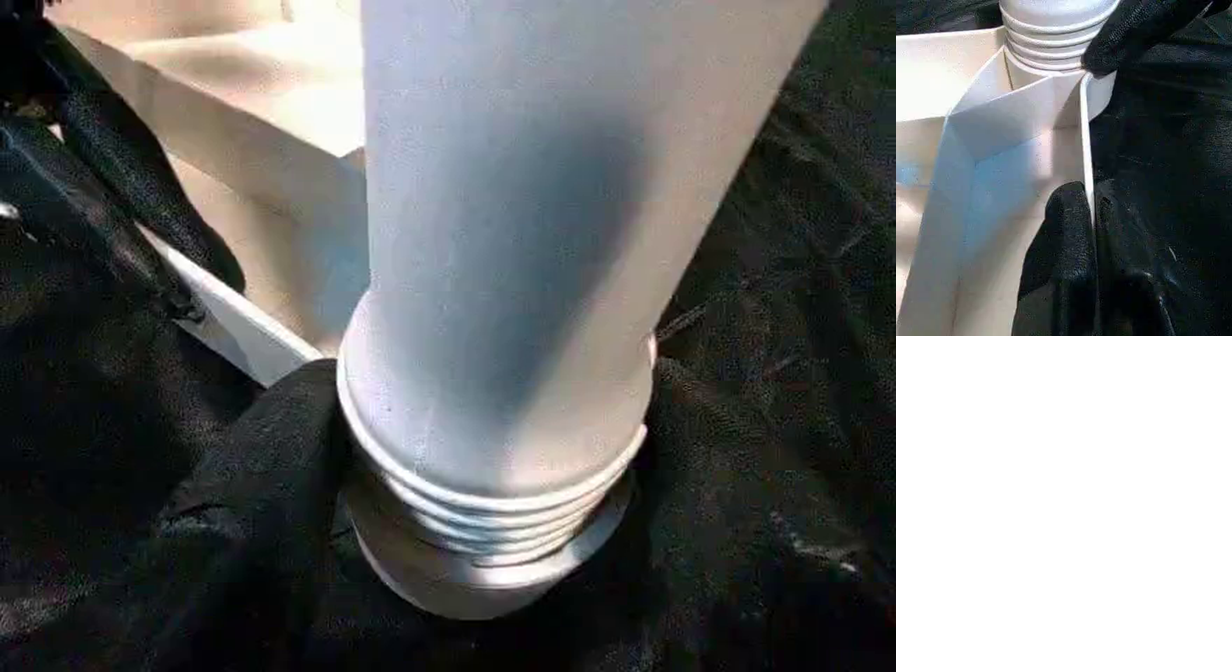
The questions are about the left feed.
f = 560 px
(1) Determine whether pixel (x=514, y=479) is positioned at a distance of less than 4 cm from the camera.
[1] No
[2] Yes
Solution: 1
